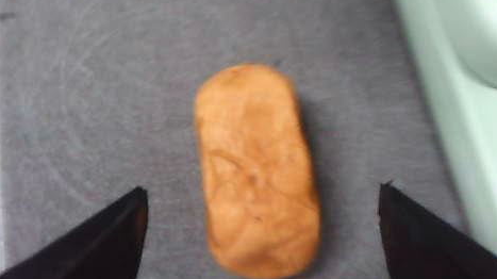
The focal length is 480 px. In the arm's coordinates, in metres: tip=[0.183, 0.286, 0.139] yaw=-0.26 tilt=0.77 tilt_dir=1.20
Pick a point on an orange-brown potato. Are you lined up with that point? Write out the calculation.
Orange-brown potato: pixel (262, 208)
Spot straight below the gripper: (244, 231)
Error right in the image ≈ 0.007 m
Error up in the image ≈ 0.009 m
Image right, in the arm's axes = (cos(yaw), sin(yaw)) = (cos(-0.26), sin(-0.26)) = (0.966, -0.257)
Image up, in the arm's axes = (-sin(yaw), cos(yaw)) = (0.257, 0.966)
Move = error right × image right + error up × image up = 0.007 × (0.966, -0.257) + 0.009 × (0.257, 0.966) = (0.009, 0.007) m
New position = tip + move = (0.183, 0.286) + (0.009, 0.007) = (0.192, 0.293) m
Distance to move = √(0.009² + 0.007²) = 0.011 m
Lined up (within 0.02 m)? 0.011 < 0.02, so yes
